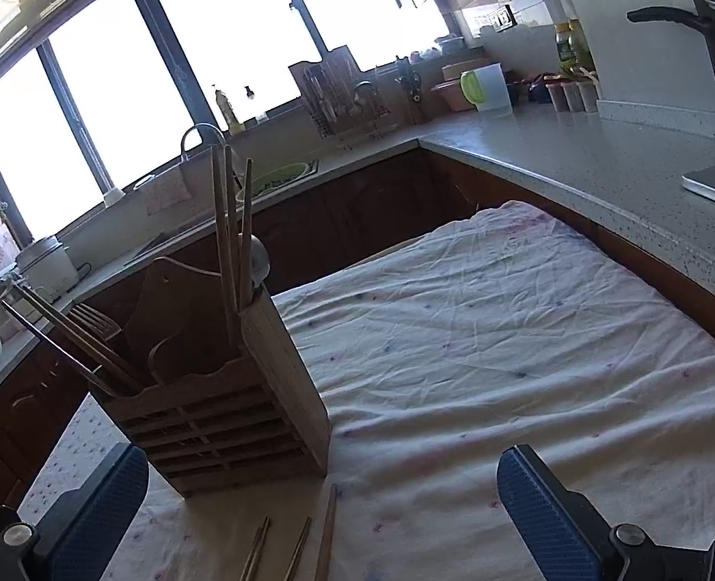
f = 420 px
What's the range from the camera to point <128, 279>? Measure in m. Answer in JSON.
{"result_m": 1.4}
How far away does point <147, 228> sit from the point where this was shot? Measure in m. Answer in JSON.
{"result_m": 1.9}
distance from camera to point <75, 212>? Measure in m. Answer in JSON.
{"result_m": 1.9}
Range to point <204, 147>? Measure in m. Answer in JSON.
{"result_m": 1.8}
